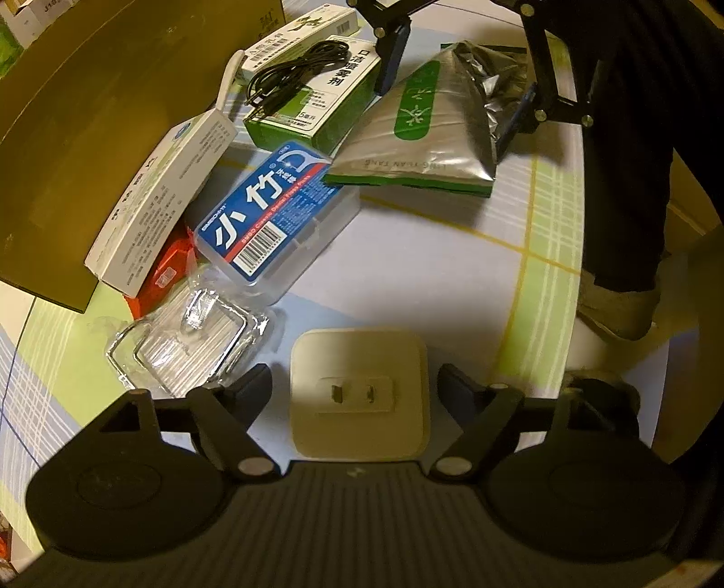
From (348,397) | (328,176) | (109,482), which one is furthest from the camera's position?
(328,176)

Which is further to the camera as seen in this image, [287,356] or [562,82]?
[562,82]

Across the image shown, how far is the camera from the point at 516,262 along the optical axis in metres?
0.180

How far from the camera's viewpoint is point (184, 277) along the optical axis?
188mm

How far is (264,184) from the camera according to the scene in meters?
0.171

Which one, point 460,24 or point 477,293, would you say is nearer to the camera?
point 477,293

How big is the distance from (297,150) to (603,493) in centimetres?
19.8

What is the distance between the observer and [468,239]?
18.6cm

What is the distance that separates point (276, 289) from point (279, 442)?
0.080m

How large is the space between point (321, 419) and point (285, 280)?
0.078 m

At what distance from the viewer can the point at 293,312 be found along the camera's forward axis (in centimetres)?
17.9

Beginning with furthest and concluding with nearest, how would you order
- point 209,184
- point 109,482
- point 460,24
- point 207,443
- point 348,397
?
point 460,24
point 209,184
point 348,397
point 207,443
point 109,482

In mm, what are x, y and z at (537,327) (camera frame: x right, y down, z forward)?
(100, 21, 167)

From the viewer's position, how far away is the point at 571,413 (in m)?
0.076

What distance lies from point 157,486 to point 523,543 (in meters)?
0.066

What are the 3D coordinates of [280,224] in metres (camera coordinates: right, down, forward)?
(-0.038, -0.032, 0.163)

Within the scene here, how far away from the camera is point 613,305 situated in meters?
0.348

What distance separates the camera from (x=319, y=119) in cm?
18.5

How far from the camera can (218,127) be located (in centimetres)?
17.2

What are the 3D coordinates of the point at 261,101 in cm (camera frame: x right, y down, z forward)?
(-6.1, -12.1, 18.7)

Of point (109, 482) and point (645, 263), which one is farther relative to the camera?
point (645, 263)

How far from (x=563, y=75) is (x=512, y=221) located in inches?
7.97

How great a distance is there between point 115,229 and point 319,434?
16.0 centimetres
